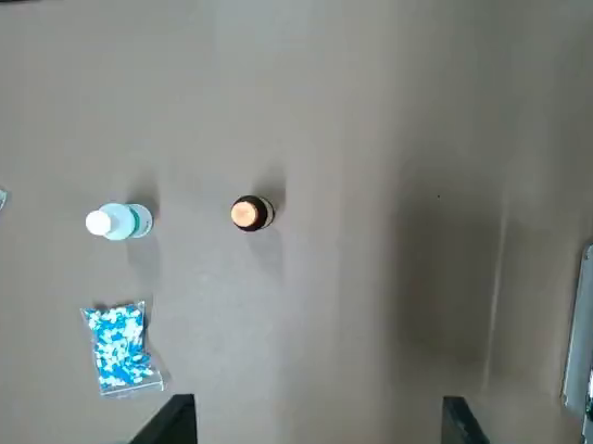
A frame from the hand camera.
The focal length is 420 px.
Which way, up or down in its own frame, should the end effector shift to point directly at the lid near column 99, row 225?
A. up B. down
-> A.
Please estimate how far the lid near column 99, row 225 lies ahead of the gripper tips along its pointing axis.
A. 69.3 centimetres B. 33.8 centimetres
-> B.
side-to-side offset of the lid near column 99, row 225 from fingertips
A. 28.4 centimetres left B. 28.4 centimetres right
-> A.
